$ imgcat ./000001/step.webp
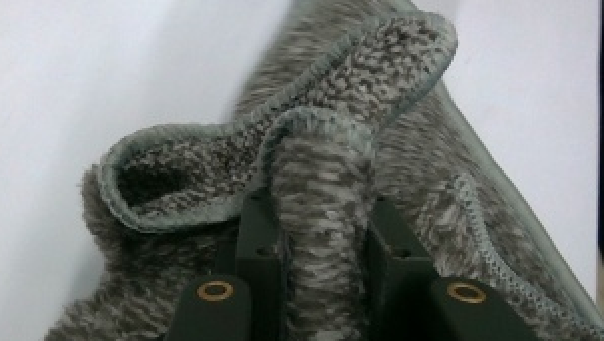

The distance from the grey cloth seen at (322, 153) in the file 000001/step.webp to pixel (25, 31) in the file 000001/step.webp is 6.7 inches.
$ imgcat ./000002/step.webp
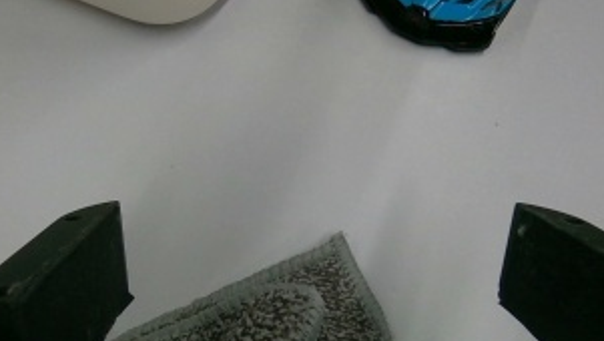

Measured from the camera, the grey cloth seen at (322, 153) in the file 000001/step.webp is 3.8 inches away.
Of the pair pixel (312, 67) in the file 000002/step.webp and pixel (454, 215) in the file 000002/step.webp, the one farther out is pixel (312, 67) in the file 000002/step.webp.
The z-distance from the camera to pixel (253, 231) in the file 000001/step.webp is 3.4 inches.
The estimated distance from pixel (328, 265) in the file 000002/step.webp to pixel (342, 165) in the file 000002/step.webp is 1.7 inches.
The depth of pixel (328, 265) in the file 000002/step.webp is 6.0 inches.
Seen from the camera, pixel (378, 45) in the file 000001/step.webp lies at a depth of 4.6 inches.
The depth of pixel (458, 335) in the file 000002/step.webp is 5.9 inches.
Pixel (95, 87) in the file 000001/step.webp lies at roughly 7.3 inches from the camera.
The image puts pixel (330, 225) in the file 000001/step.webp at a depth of 3.5 inches.
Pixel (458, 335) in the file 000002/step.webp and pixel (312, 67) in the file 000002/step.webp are 4.9 inches apart.
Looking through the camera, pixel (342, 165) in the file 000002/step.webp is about 6.9 inches away.
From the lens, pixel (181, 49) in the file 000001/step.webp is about 7.8 inches away.
